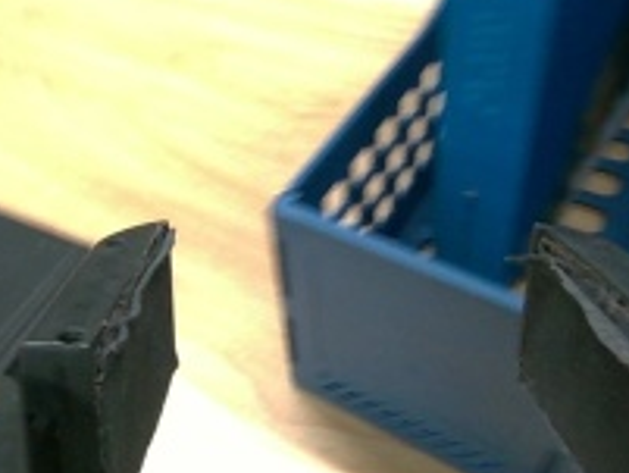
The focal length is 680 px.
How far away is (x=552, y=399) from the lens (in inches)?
3.67

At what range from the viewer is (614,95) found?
28.3cm

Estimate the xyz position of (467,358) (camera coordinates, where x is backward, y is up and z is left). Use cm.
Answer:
(-17.1, -3.0, -3.8)

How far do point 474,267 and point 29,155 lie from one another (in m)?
0.220

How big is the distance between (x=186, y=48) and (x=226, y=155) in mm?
98

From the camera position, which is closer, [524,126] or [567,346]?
[567,346]

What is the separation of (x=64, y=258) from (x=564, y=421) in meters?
0.183

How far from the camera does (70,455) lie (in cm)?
6.9

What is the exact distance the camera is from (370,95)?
0.199 metres

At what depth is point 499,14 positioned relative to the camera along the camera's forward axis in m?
0.173

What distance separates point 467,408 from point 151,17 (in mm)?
318

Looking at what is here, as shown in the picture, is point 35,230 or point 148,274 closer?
point 148,274

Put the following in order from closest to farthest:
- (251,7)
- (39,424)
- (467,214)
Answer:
(39,424) → (467,214) → (251,7)

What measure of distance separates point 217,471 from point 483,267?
0.112 m

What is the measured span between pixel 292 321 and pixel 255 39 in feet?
0.753

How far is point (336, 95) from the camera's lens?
34.7 centimetres

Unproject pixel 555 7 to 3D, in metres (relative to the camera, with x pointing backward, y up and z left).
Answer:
(-0.167, 0.056, -0.059)

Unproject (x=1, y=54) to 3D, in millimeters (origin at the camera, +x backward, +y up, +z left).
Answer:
(-390, 107, 184)

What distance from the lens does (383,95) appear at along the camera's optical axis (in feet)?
0.676

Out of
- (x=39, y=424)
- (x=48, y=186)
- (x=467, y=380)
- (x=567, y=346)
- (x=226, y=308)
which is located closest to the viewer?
(x=39, y=424)

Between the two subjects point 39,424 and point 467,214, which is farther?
point 467,214

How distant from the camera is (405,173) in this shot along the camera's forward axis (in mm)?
252

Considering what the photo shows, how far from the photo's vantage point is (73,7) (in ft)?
1.378
